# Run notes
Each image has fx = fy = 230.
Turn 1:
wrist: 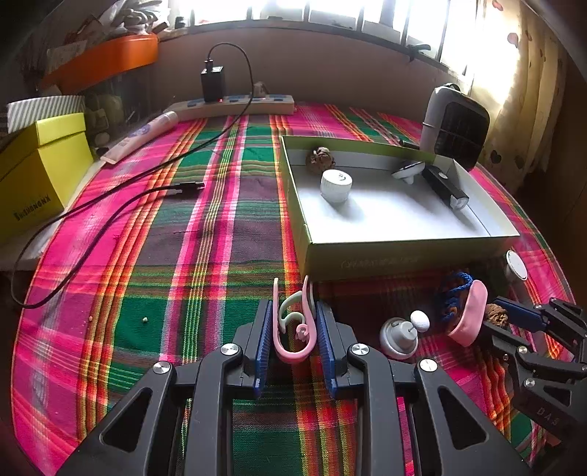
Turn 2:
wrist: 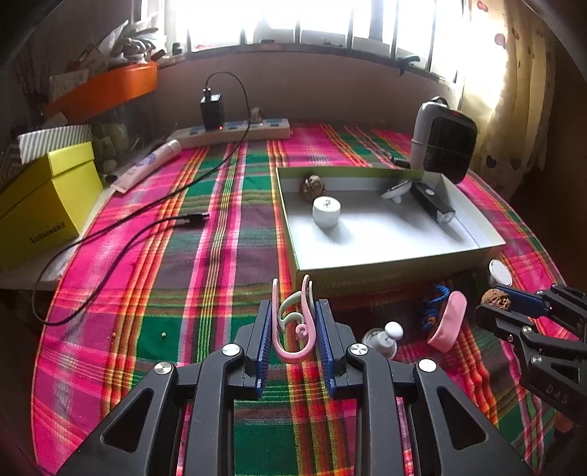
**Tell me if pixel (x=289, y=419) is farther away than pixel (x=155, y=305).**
no

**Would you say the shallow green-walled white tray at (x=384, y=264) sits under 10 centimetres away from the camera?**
no

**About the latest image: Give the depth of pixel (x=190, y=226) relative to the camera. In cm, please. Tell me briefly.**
Looks like 22.1 centimetres.

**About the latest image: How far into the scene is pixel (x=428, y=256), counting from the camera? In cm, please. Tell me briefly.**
About 14.9 centimetres from the camera.

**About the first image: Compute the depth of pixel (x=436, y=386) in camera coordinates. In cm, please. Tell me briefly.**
Its depth is about 5.3 centimetres.

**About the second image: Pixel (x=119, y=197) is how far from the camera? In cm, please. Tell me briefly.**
Pixel (x=119, y=197) sits about 26.2 centimetres away.

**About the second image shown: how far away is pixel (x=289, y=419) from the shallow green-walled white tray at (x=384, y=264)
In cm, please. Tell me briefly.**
Just about 11.9 centimetres.

